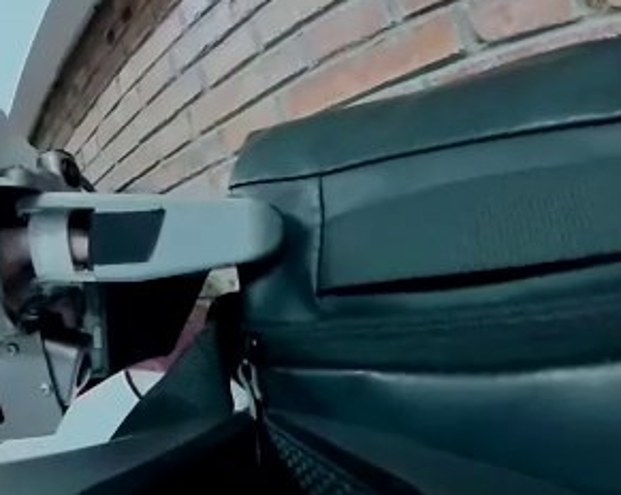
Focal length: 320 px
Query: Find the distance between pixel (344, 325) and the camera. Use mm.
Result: 129 mm
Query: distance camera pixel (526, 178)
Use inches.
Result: 3.5 in
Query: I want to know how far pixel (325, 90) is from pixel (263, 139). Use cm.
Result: 26.6 cm
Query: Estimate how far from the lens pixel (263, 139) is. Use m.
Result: 0.156 m
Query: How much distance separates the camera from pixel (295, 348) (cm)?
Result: 13.3 cm
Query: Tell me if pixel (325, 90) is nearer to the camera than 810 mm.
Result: yes
